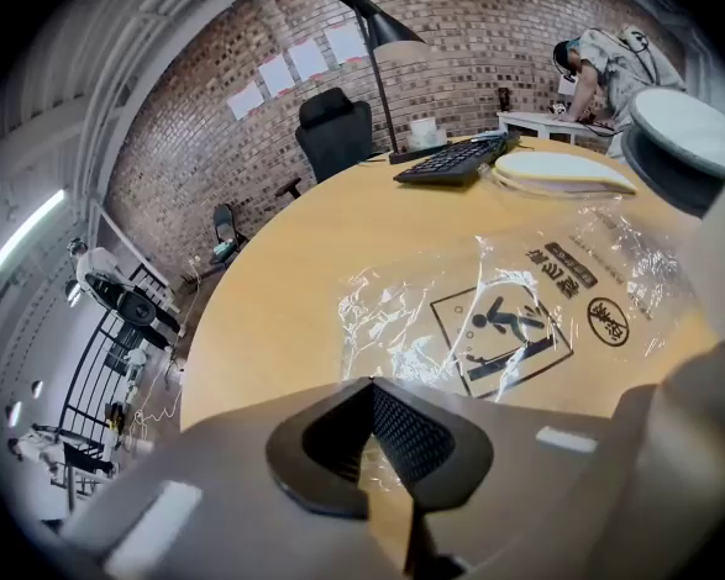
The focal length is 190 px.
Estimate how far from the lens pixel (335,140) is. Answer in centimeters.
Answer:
101 cm
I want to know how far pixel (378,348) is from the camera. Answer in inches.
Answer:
5 in
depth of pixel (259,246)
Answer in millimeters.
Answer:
373 mm
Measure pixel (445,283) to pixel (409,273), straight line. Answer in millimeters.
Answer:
35 mm
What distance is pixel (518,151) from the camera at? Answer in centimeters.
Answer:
30 cm
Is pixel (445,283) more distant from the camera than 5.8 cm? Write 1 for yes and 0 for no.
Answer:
1
